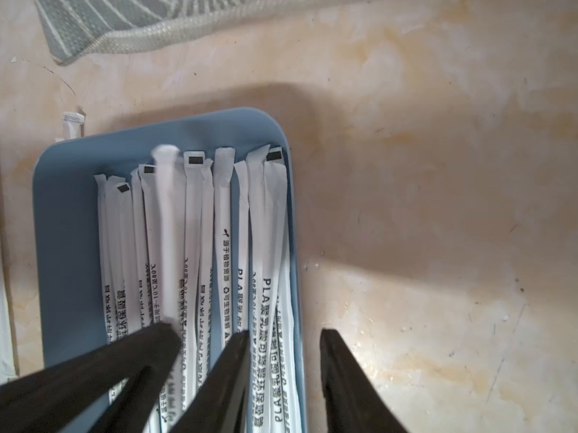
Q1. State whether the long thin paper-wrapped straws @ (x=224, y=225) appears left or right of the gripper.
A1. Left.

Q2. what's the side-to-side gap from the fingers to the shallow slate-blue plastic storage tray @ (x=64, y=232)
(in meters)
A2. Left: 0.169 meters.

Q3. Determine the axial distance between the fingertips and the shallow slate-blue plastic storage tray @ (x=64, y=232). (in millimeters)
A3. 98 millimeters.

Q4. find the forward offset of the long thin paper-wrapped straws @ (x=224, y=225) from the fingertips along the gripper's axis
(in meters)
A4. 0.087 meters.

